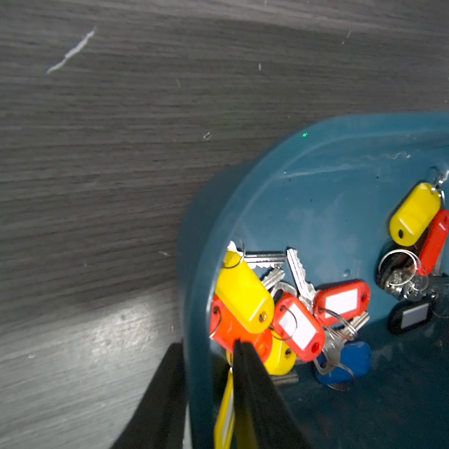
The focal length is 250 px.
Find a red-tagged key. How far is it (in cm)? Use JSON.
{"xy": [296, 324], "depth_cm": 13.0}
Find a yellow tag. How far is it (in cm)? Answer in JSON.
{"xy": [411, 220], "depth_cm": 15.5}
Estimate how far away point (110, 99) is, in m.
0.10
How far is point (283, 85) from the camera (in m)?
0.13
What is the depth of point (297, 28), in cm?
12.6
